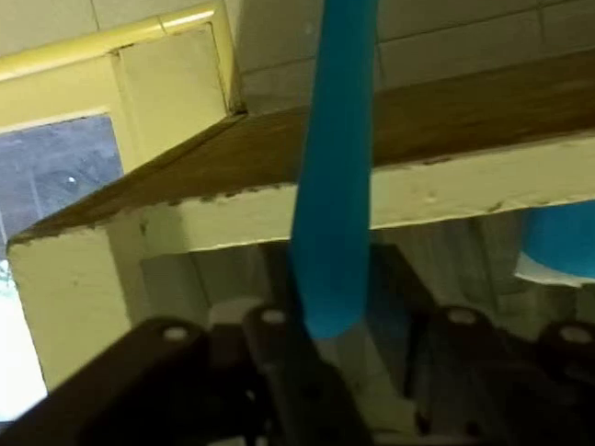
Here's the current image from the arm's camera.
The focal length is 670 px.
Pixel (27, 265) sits 24.9 cm from the camera.
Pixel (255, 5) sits 52.4 cm from the camera.
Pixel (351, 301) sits 15.9 cm from the camera.
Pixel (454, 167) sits 23.6 cm from the camera.
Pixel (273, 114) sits 52.0 cm from the camera.
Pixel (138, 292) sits 25.8 cm from the camera.
